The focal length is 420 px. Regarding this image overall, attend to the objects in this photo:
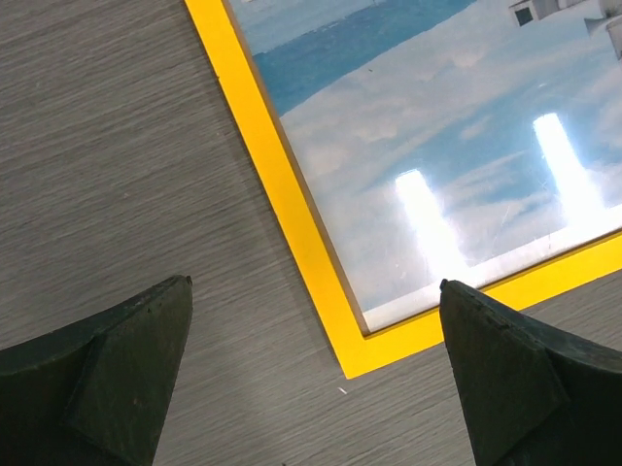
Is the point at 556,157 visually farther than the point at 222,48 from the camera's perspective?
Yes

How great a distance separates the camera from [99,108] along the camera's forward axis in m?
0.267

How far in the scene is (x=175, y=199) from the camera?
0.273 metres

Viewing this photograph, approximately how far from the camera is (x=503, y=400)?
0.097 meters

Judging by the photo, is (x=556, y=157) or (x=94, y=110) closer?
(x=94, y=110)

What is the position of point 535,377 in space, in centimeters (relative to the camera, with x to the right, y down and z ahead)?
(4.5, 2.9, 8.2)

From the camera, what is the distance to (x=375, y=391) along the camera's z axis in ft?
0.946

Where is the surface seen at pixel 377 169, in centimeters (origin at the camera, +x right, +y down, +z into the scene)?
(4.5, -4.3, 28.2)

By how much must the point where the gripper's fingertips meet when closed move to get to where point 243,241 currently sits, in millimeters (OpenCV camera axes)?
(-45, -13, 128)

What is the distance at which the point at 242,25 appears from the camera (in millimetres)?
271

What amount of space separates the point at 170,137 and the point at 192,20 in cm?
7.5

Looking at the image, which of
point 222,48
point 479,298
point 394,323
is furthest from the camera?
point 394,323

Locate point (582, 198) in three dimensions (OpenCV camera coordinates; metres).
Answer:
(0.194, -0.025, 0.293)

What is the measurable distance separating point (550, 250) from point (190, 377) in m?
0.264

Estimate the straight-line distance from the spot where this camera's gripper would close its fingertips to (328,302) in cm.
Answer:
13.5

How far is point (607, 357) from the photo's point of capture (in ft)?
0.254

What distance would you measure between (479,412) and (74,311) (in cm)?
25.4

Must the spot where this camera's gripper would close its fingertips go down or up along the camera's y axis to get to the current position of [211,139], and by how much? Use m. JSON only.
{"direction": "up", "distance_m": 0.079}

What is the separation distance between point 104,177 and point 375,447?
257 mm

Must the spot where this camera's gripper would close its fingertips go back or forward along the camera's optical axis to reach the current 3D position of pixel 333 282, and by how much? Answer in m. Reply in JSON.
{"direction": "forward", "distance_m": 0.131}

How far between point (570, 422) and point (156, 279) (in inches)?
9.81

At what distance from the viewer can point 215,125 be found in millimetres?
273

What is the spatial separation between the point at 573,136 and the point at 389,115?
13.4cm

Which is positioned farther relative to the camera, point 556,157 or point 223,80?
point 556,157

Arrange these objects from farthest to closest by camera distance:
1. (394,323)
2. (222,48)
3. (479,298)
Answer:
1. (394,323)
2. (222,48)
3. (479,298)

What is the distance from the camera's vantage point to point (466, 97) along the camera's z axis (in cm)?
28.4

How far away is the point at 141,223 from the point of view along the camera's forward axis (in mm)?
272
